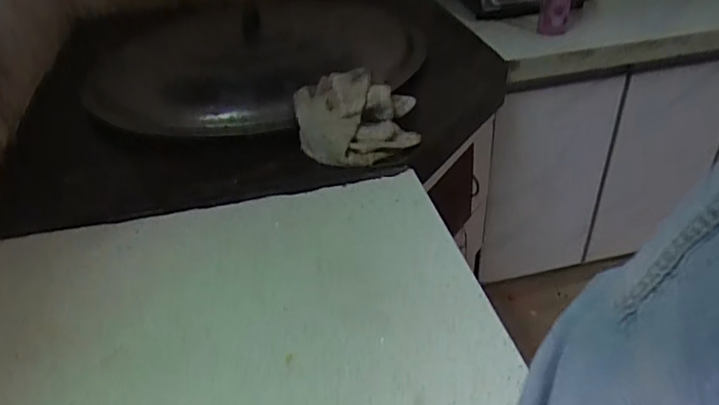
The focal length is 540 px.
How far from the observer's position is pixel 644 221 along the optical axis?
1.640m

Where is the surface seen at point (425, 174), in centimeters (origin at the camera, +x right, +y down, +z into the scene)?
(11.2, -4.8, 92.4)

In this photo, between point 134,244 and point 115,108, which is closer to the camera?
point 134,244

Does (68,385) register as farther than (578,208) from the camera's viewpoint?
No

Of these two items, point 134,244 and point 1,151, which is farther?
point 1,151

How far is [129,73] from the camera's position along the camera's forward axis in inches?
43.94

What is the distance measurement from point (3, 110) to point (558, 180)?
1258 mm

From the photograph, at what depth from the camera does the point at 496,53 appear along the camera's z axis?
1.222m

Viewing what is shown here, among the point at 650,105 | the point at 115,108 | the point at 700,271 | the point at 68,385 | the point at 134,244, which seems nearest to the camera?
the point at 700,271

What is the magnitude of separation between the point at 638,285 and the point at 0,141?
3.534ft

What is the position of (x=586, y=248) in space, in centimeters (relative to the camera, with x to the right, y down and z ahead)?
(68.6, 13.9, 164.7)

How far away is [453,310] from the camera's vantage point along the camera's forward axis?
2.073 feet

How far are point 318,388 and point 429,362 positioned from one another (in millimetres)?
121

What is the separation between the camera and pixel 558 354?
0.807 ft

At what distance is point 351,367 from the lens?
1.930 ft

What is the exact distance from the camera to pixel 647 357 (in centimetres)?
19.3

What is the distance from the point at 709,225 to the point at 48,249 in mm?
832

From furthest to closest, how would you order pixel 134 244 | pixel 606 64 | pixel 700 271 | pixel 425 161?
1. pixel 606 64
2. pixel 425 161
3. pixel 134 244
4. pixel 700 271

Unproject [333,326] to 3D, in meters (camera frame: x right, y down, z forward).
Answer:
(-0.031, 0.145, 0.636)

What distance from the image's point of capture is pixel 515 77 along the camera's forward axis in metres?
1.183

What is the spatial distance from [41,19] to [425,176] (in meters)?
1.049

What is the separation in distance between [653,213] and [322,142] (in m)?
1.234

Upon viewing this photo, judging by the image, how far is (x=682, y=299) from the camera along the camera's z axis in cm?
18.4
